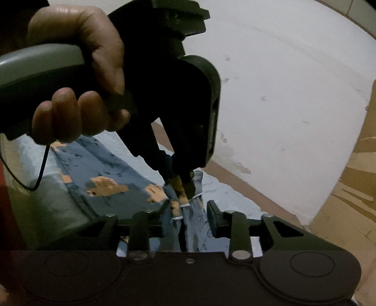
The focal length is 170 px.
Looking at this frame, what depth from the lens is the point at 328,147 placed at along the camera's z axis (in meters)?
1.14

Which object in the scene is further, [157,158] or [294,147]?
[294,147]

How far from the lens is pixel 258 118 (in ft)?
4.49

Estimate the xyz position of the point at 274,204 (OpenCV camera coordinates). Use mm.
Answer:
(648, 320, 1210)

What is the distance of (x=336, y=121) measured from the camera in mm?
1097

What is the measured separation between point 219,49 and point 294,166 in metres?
1.29

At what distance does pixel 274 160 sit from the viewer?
1.33 metres

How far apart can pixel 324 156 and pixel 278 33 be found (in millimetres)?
1247

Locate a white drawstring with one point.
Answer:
(197,196)

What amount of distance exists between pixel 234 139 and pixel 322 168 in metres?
0.83

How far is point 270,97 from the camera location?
1.32 metres

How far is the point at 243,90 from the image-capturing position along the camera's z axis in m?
1.41

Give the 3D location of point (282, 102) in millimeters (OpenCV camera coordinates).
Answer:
(783, -505, 1286)

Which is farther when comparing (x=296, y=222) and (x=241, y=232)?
(x=296, y=222)

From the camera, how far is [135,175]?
0.34 m

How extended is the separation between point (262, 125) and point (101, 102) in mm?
1460

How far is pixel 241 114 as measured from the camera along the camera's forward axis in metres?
1.42

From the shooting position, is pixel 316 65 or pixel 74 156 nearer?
pixel 74 156
